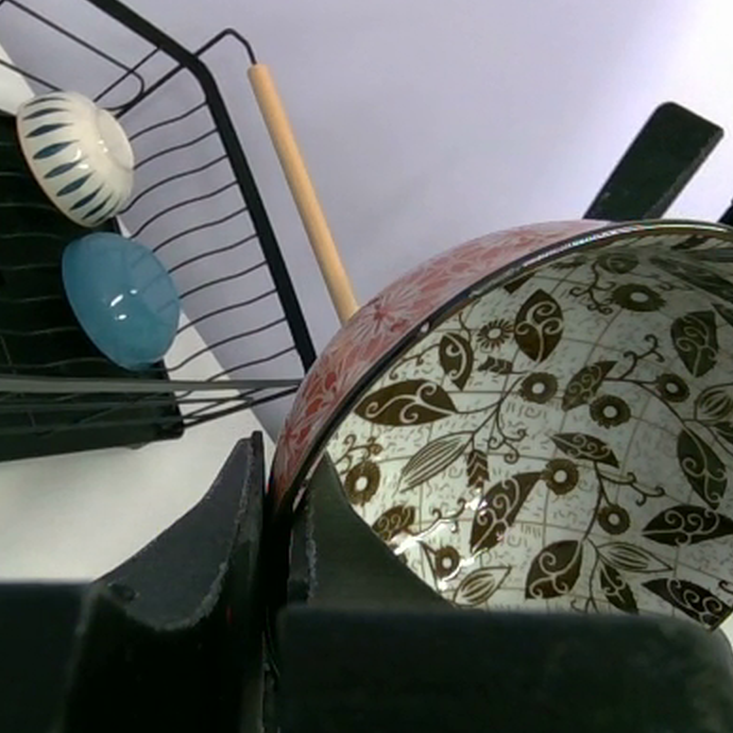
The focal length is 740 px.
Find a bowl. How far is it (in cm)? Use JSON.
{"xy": [78, 150], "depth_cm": 56.9}
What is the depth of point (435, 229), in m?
0.780
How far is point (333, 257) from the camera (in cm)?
61.8
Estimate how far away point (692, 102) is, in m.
0.677
